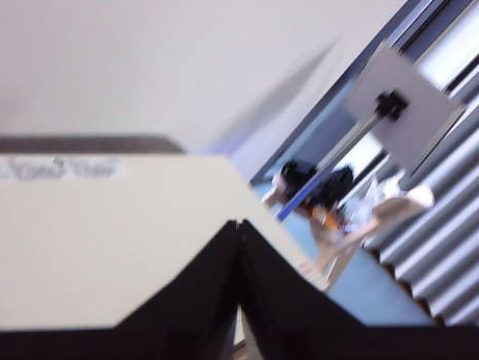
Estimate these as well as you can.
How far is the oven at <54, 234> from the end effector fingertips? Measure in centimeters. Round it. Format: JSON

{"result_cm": 27}

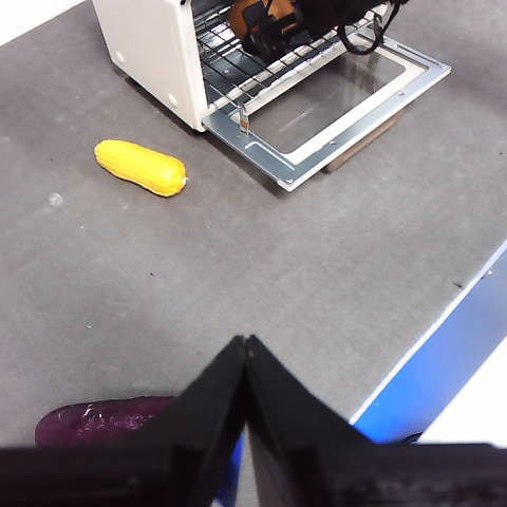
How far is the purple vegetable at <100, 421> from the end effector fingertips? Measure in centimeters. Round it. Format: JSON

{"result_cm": 33}

